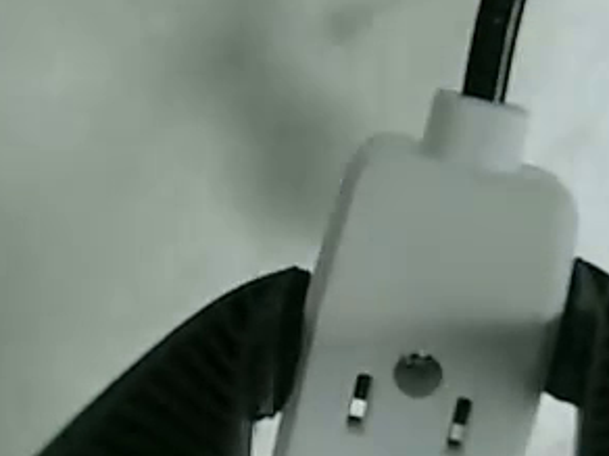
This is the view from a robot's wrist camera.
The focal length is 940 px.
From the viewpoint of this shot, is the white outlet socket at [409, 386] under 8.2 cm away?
no
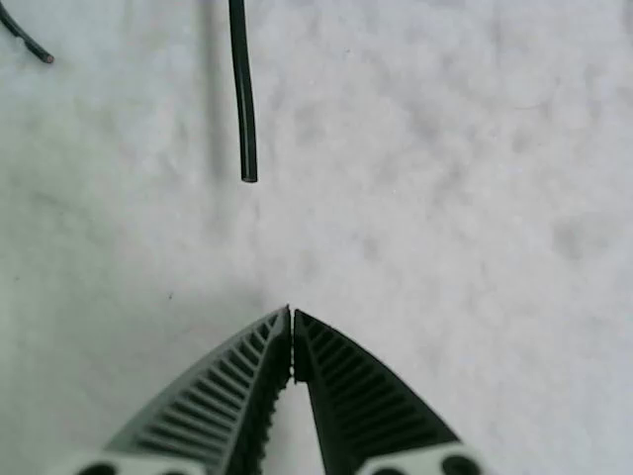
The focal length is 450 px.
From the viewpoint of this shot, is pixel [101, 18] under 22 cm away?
yes
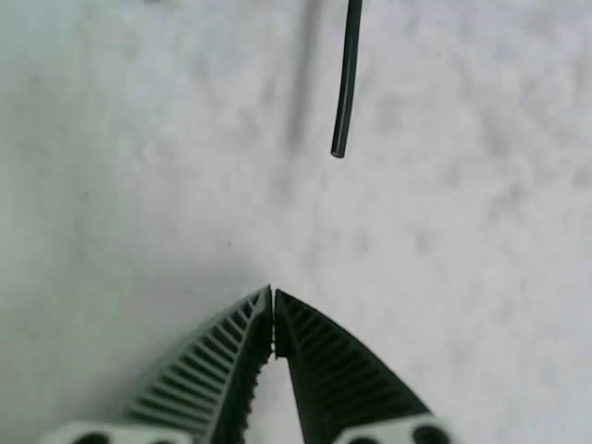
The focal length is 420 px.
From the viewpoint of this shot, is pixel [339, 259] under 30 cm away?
yes
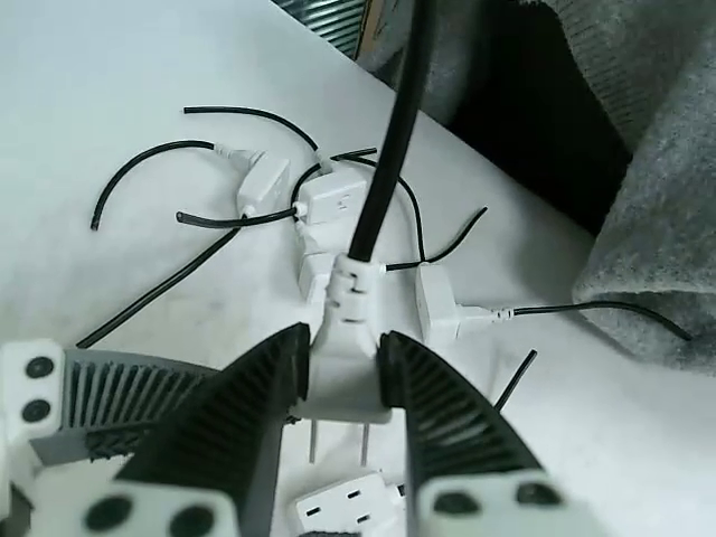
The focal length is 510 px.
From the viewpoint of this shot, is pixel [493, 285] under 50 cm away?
yes
